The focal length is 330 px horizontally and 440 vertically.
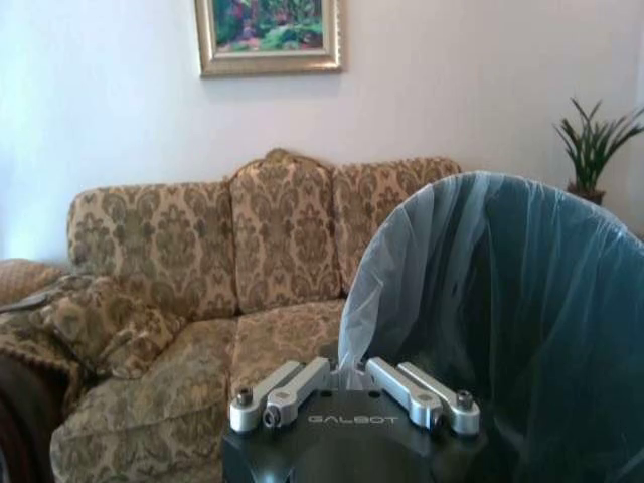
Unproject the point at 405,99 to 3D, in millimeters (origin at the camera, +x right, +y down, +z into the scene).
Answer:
(499, -674, 2032)

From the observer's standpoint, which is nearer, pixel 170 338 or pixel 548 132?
pixel 170 338

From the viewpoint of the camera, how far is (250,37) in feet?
5.947

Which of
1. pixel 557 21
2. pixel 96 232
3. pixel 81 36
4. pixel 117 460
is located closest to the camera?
pixel 117 460

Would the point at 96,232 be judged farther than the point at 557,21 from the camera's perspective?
No

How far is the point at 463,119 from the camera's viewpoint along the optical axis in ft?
6.953

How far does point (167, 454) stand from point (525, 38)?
8.583 feet

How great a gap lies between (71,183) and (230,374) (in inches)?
50.94

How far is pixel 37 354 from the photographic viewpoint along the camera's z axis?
3.416 ft

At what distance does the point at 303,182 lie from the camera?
170.9 centimetres

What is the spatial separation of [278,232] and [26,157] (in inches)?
52.73

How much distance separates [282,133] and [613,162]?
7.910ft

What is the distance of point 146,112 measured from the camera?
176.8cm

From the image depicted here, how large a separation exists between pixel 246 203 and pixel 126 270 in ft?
1.972

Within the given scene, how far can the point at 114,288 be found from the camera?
4.543ft

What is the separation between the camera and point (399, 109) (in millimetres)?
2034

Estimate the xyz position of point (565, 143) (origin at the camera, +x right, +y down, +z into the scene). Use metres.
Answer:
(1.699, -0.529, 2.289)

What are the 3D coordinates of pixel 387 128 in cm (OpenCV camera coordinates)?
(39.2, -53.8, 203.5)

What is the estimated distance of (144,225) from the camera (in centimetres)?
154.9

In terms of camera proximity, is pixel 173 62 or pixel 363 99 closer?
pixel 173 62

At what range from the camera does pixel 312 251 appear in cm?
170.1

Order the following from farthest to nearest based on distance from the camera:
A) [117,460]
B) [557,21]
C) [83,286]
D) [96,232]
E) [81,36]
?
[557,21]
[81,36]
[96,232]
[83,286]
[117,460]

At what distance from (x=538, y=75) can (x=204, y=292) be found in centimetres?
235.2
